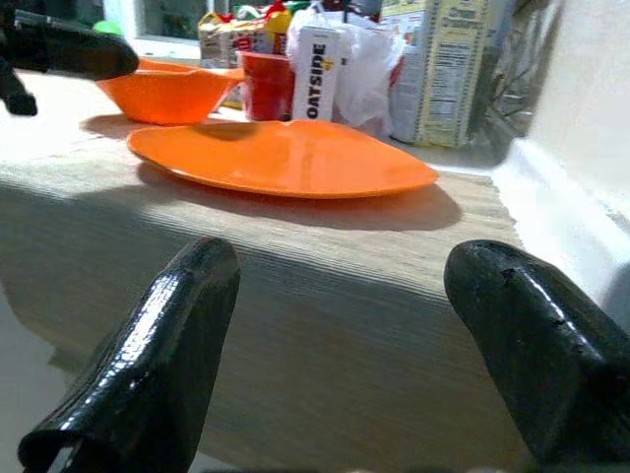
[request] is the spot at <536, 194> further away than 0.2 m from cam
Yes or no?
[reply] Yes.
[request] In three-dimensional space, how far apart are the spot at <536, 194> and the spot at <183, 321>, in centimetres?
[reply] ~27.9 cm.
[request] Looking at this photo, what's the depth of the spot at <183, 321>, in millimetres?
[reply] ~66 mm.
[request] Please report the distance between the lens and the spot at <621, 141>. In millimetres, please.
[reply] ~188 mm.
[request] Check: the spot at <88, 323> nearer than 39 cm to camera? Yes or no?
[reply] Yes.
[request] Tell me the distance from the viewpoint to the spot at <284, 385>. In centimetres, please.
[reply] ~21.2 cm.
